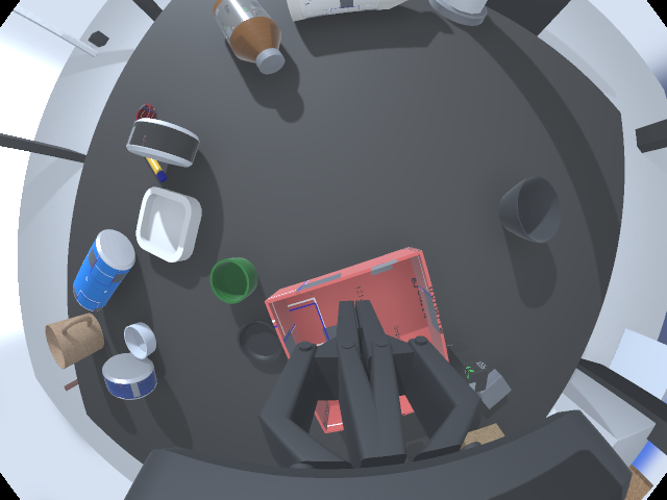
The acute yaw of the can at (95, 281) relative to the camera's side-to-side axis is 36°.
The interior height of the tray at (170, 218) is 13 millimetres.
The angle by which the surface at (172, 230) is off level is 0°.
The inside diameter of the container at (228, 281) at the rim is 41 millimetres.
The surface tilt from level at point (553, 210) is 81°.
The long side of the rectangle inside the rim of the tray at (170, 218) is 71 millimetres.
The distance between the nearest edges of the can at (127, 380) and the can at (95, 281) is 73 millimetres.
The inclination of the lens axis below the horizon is 84°.
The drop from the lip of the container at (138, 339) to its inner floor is 18 millimetres.
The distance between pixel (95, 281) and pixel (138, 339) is 112 millimetres.
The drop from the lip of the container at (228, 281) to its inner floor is 25 millimetres.
